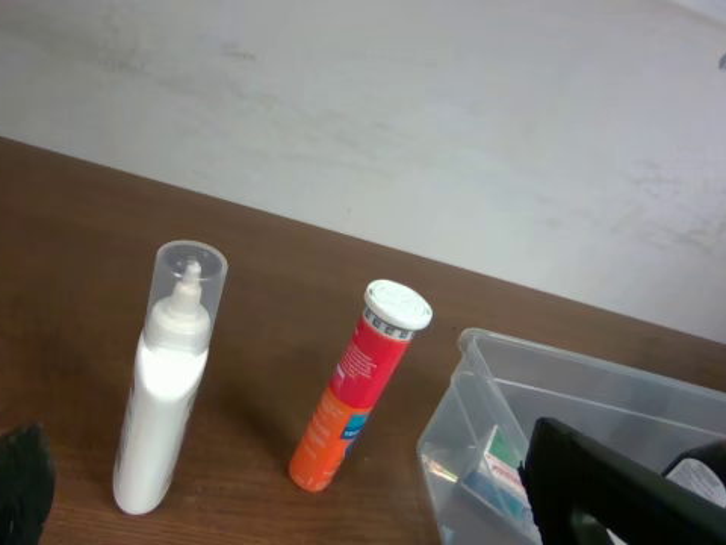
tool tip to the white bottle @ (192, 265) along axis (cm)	11
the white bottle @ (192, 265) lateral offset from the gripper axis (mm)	40 to the left
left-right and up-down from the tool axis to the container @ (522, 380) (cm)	15 to the right, then 14 down
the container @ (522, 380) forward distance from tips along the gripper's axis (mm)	192
